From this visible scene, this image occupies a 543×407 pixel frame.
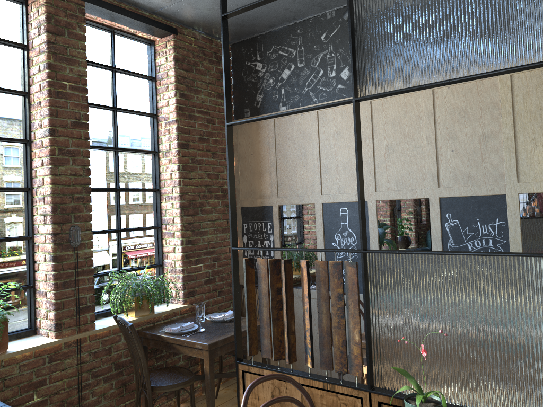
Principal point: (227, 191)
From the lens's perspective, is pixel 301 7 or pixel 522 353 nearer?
pixel 522 353

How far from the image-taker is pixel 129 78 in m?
4.10

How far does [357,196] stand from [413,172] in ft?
1.62

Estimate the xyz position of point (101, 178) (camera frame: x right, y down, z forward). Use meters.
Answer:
(-1.02, -0.11, 3.81)

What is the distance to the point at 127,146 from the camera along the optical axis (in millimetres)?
4035

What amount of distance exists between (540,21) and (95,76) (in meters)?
3.10

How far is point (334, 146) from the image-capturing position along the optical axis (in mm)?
4025

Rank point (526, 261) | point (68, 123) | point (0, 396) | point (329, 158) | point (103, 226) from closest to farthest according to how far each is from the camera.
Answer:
point (526, 261), point (0, 396), point (68, 123), point (103, 226), point (329, 158)

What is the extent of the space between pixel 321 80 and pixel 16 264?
9.40 ft

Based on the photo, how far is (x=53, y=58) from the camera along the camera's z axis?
3211 mm

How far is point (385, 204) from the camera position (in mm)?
3744

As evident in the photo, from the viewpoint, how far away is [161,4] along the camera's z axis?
3.80 meters

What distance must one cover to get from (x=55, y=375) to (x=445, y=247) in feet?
9.47

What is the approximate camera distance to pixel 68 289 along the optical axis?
321 centimetres

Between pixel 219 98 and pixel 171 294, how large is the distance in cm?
194

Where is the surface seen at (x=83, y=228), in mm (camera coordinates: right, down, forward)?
(-1019, 261, 3317)

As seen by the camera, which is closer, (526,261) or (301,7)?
(526,261)

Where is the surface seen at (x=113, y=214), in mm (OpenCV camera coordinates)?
(-941, 190, 3881)

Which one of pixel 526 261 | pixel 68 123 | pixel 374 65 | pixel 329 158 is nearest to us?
pixel 526 261

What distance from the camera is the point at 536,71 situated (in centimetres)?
311

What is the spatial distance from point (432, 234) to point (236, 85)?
236 centimetres

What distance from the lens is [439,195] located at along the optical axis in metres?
3.48

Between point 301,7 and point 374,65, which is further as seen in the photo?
point 301,7
